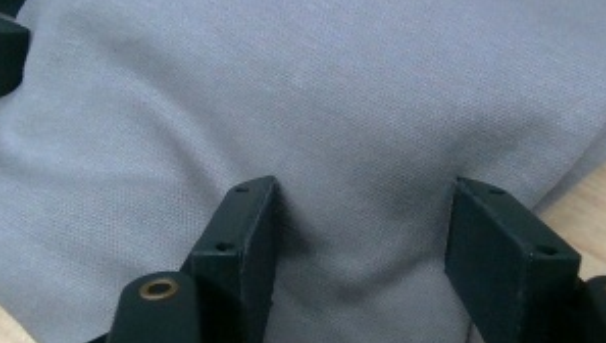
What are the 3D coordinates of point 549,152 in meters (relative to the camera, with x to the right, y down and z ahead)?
(0.052, -0.004, 0.091)

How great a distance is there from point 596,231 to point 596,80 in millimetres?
42

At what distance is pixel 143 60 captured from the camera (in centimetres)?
10.4

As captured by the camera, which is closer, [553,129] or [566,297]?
[566,297]

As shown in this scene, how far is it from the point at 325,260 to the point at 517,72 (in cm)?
5.7

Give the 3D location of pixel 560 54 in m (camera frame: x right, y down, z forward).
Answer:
(0.055, -0.025, 0.095)

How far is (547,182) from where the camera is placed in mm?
92

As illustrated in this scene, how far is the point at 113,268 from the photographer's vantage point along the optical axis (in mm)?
94

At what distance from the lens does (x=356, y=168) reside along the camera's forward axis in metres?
0.094

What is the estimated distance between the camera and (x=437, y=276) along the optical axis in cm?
9.3

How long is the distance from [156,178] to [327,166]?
38 millimetres

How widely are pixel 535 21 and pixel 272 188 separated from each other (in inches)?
2.75

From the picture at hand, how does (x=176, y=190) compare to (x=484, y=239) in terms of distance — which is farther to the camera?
(x=176, y=190)

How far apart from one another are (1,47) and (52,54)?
0.063 ft

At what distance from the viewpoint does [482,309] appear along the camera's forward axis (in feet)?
0.252

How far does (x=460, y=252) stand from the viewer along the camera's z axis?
87 millimetres

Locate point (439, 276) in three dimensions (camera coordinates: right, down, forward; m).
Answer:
(0.029, 0.022, 0.093)

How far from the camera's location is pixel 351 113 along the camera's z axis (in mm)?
94

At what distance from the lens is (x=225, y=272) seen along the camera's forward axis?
0.223 feet

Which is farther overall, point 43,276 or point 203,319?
point 43,276
